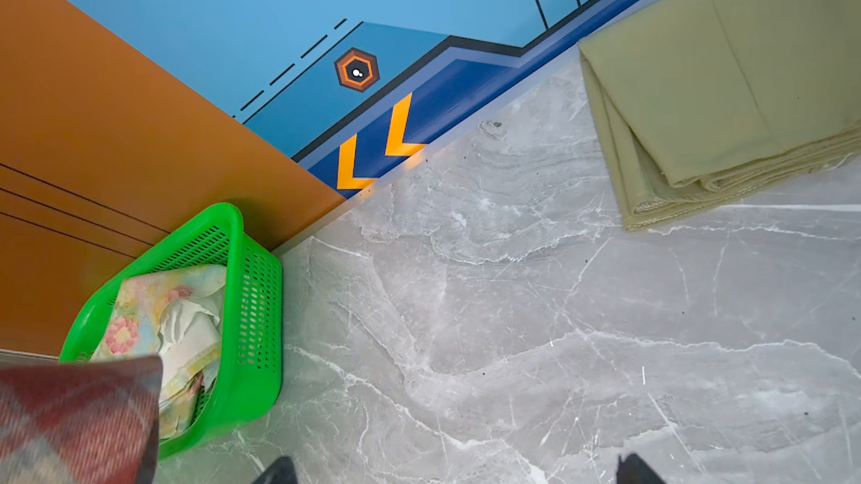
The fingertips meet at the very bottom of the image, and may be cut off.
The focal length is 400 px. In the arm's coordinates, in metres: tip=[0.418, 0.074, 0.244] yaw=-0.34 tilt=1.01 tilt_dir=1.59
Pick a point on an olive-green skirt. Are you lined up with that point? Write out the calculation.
Olive-green skirt: at (762, 66)
Spot straight below the gripper: (619, 459)
Offset right in the image: about 0.153 m
Offset up in the image: about 0.249 m
Image right, in the arm's axes = (cos(yaw), sin(yaw)) = (cos(-0.34), sin(-0.34)) = (0.943, -0.333)
Image up, in the arm's axes = (-sin(yaw), cos(yaw)) = (0.333, 0.943)
Move = offset right * image right + offset up * image up = 0.153 * (0.943, -0.333) + 0.249 * (0.333, 0.943) = (0.227, 0.184) m
Target = tip + move = (0.418, 0.074) + (0.227, 0.184) = (0.645, 0.258) m
Length of the move = sqrt(0.227^2 + 0.184^2) = 0.292 m
Lined up (within 0.02 m)? 0.292 >= 0.02, so no
